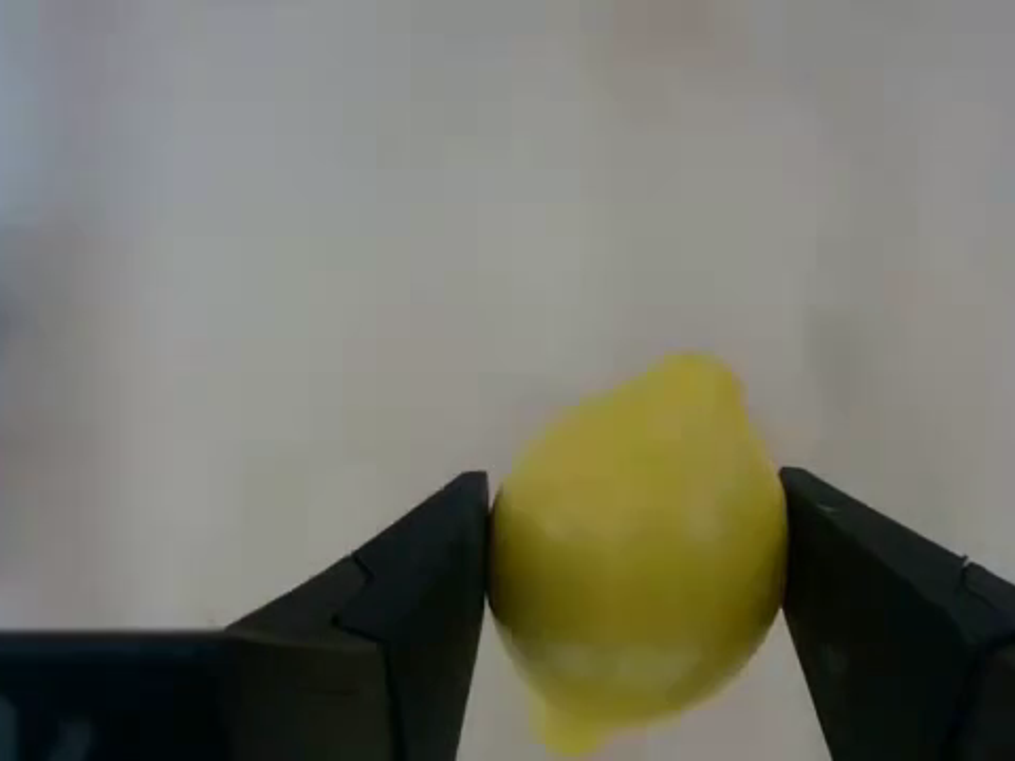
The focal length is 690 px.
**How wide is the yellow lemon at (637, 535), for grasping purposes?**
4.4 cm.

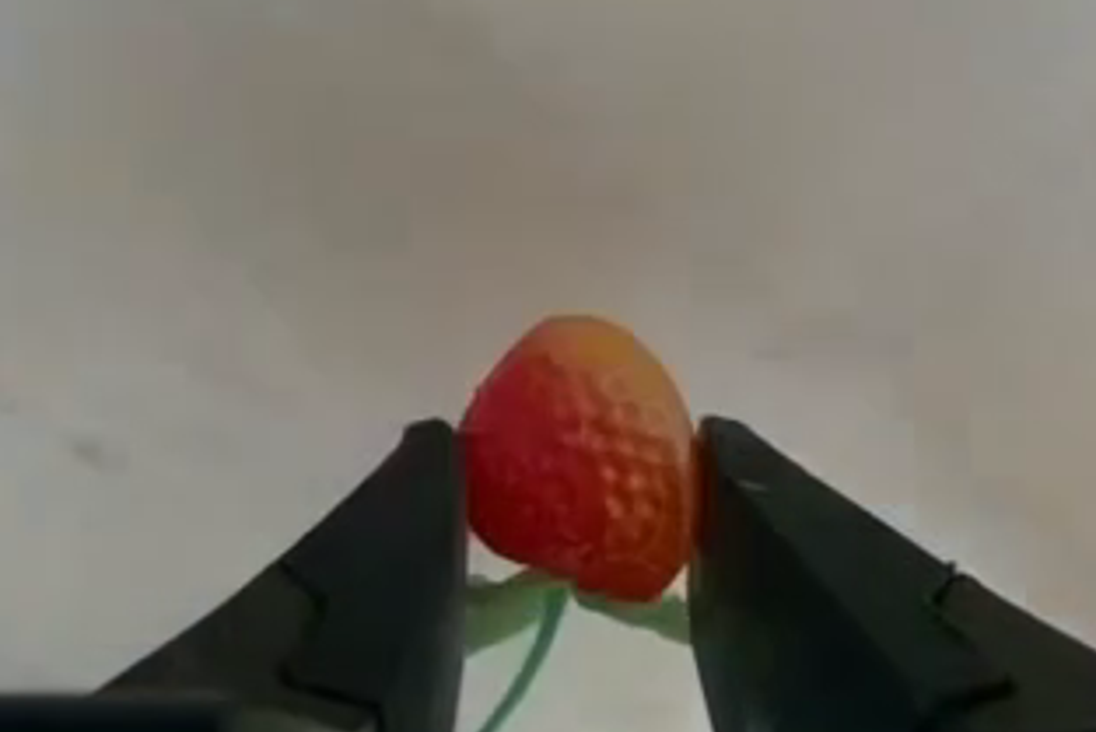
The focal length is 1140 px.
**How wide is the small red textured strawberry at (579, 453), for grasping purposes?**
2.0 cm.

